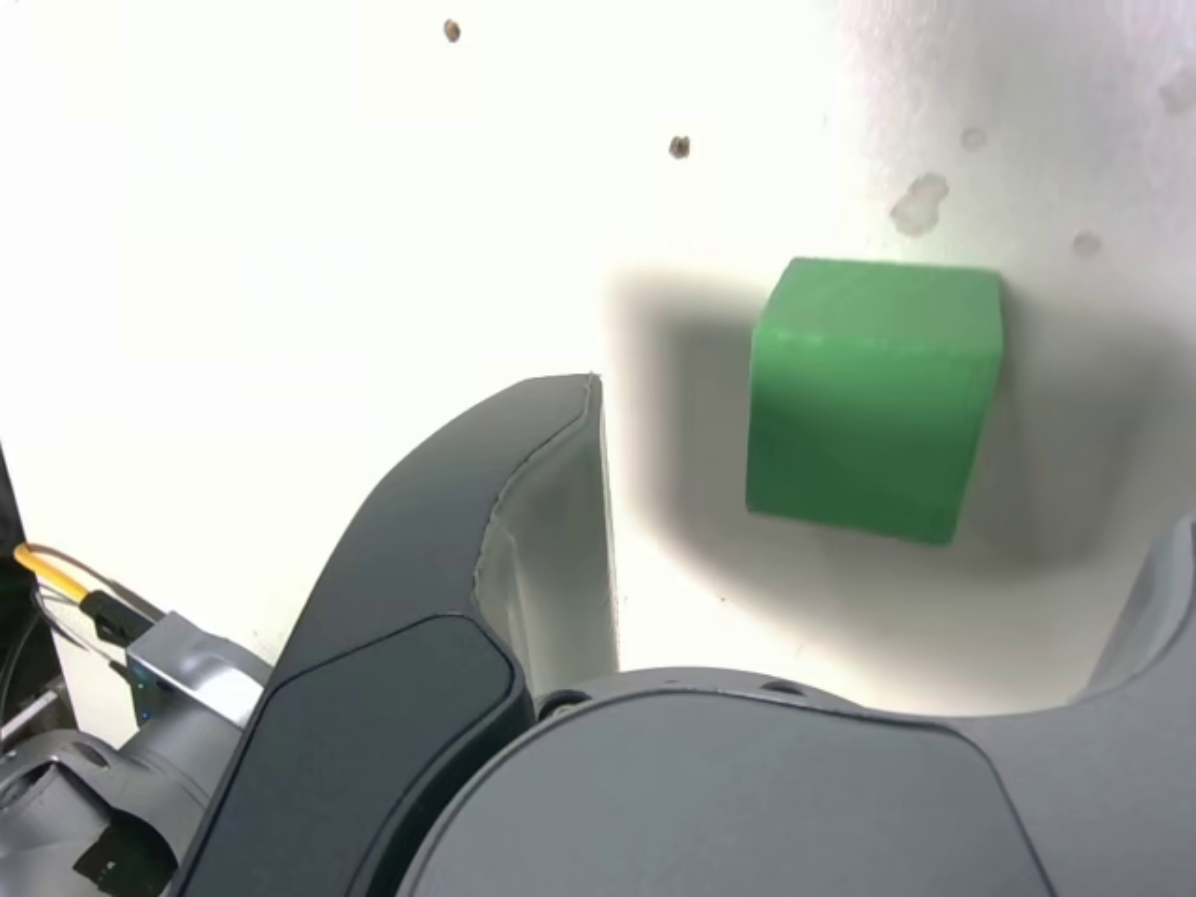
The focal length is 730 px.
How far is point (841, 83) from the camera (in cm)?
13.5
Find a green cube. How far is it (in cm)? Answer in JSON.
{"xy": [869, 398], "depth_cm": 12.4}
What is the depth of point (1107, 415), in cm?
14.6
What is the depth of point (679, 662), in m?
0.240
